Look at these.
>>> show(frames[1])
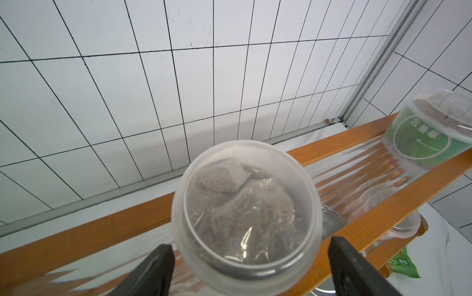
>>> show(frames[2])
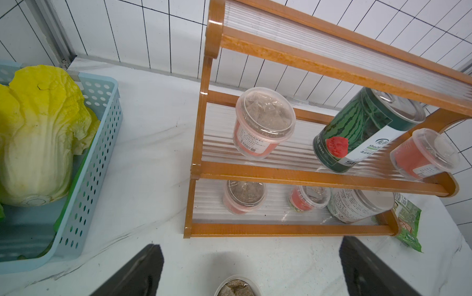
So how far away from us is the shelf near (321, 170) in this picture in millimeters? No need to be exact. Its depth is about 287 mm.
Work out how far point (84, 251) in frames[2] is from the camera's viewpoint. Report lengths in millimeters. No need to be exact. Roughly 269 mm from the viewpoint.
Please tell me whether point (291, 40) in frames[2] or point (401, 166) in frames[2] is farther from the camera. Point (401, 166) in frames[2] is deeper.
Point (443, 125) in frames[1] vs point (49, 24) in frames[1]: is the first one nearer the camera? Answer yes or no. yes
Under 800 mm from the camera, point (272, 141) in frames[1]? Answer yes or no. yes
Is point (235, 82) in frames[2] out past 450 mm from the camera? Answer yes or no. yes
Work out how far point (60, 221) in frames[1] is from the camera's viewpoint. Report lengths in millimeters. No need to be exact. 381 mm, roughly.
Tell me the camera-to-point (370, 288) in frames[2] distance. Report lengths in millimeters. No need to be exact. Maybe 73 mm.
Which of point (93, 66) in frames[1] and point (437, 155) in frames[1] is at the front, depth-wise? The nearer one is point (437, 155) in frames[1].
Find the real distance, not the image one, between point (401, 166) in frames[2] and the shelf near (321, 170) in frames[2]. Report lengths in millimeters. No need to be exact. Estimated: 168 mm.
